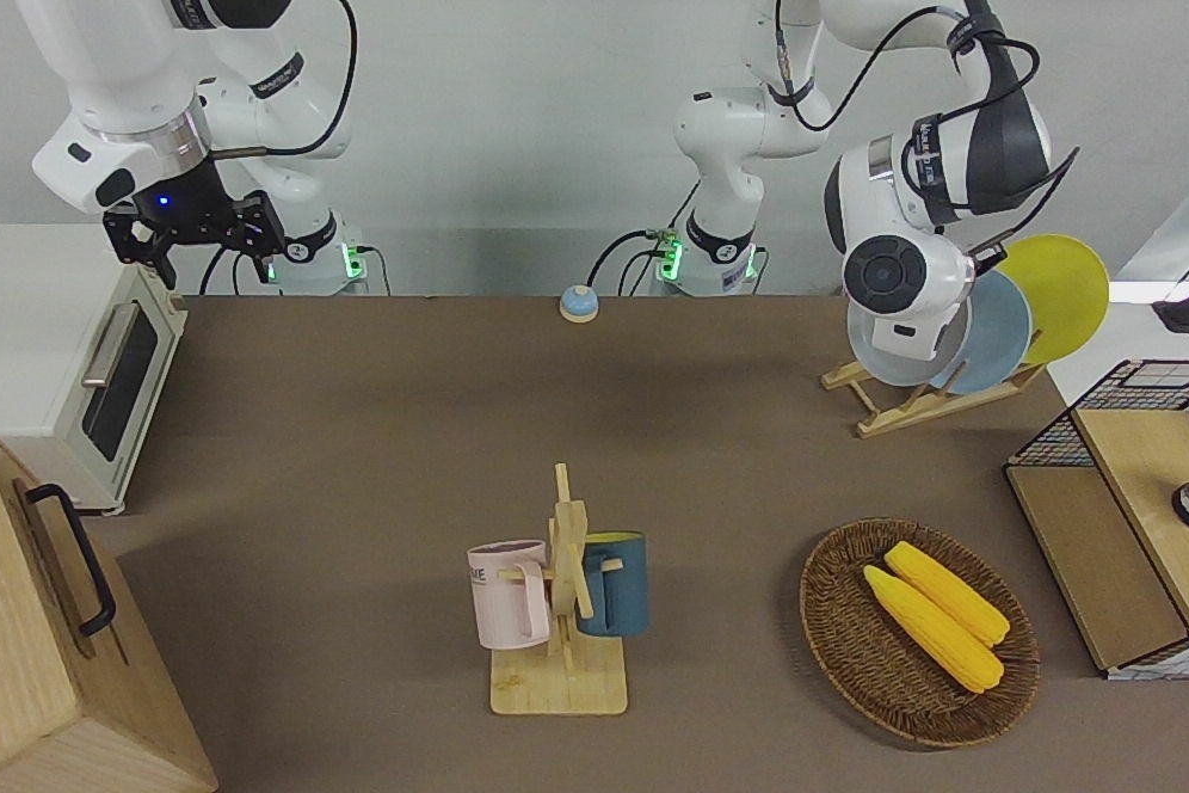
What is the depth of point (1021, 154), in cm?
61.5
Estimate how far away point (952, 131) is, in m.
0.642
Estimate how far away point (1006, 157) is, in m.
0.615
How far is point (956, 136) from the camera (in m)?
0.638
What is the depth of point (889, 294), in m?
0.666
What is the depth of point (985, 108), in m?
0.630
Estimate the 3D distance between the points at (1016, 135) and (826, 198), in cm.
16.2
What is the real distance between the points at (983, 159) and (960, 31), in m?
0.141
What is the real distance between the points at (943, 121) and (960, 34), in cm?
9.1
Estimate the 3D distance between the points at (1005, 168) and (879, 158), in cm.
10.5
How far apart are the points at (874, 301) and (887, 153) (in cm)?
13.8
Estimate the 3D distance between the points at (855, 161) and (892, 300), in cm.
14.3
